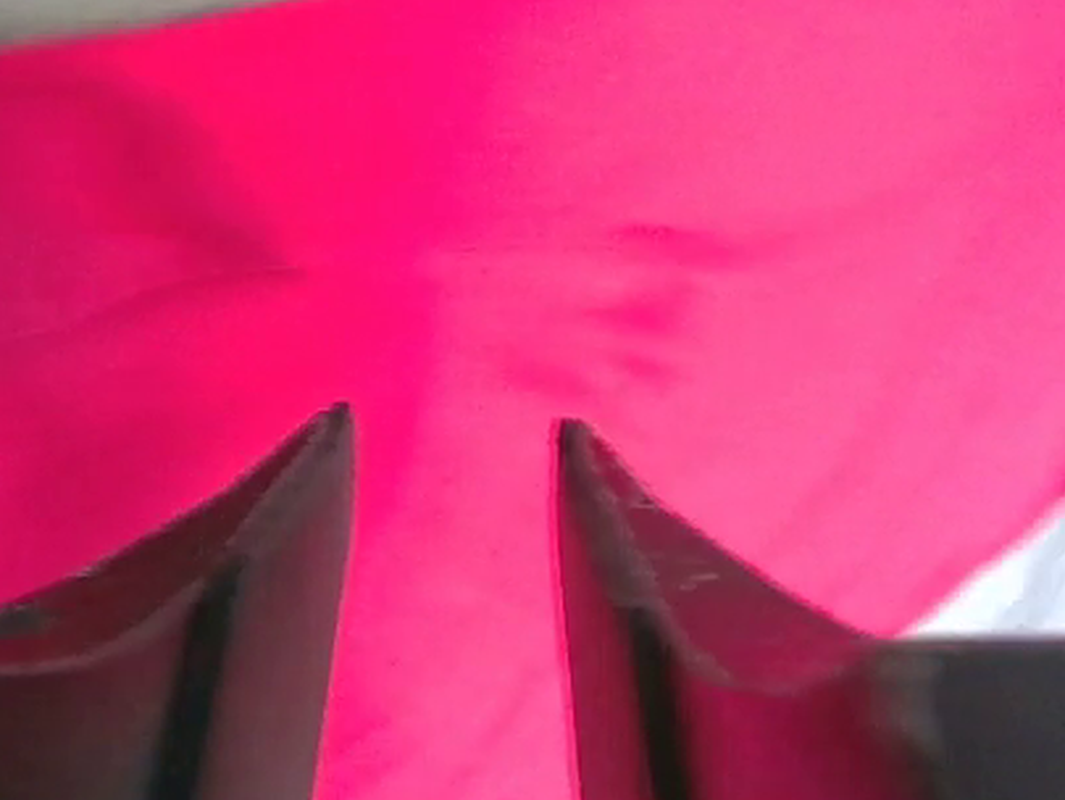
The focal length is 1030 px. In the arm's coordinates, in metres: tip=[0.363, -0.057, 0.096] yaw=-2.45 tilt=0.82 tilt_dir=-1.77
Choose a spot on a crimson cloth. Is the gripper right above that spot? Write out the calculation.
Crimson cloth: pixel (524, 180)
Spot straight below the gripper: (231, 291)
Offset right in the image ≈ 0.079 m
Offset up in the image ≈ 0.007 m
Image right, in the arm's axes = (cos(yaw), sin(yaw)) = (cos(-2.45), sin(-2.45)) = (-0.770, -0.638)
Image up, in the arm's axes = (-sin(yaw), cos(yaw)) = (0.638, -0.770)
Move = offset right × image right + offset up × image up = 0.079 × (-0.770, -0.638) + 0.007 × (0.638, -0.770) = (-0.056, -0.056) m
Goal = tip + move = (0.363, -0.057) + (-0.056, -0.056) = (0.307, -0.113) m
Distance to move = √((-0.056)² + (-0.056)²) = 0.079 m
Lined up (within 0.02 m)? 0.079 ≥ 0.02, so no
